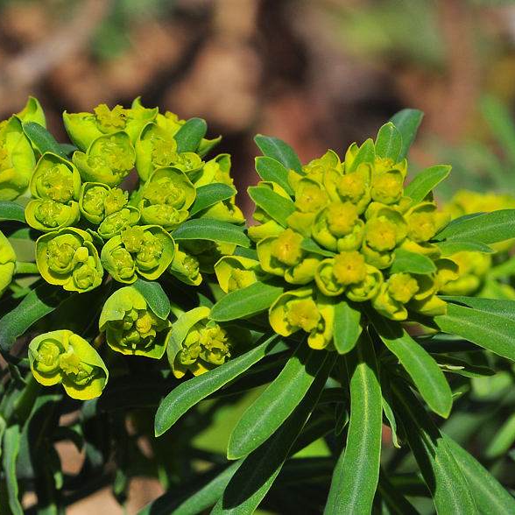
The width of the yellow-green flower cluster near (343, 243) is 3.2cm.
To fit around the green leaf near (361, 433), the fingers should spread 0.5cm.
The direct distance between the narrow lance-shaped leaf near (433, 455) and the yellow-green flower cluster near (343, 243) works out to 3.8cm.
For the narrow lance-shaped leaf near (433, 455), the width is 0.5cm.
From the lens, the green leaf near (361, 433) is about 12.8cm away.
